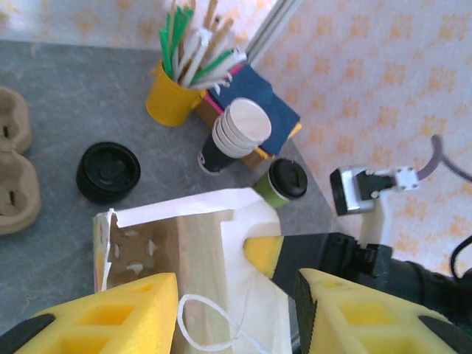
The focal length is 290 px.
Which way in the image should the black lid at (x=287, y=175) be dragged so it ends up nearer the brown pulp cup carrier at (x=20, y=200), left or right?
left

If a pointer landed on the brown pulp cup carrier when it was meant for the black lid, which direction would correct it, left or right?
right

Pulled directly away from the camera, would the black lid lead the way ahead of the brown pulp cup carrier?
yes

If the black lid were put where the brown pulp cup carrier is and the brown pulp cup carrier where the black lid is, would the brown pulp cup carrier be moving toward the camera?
no

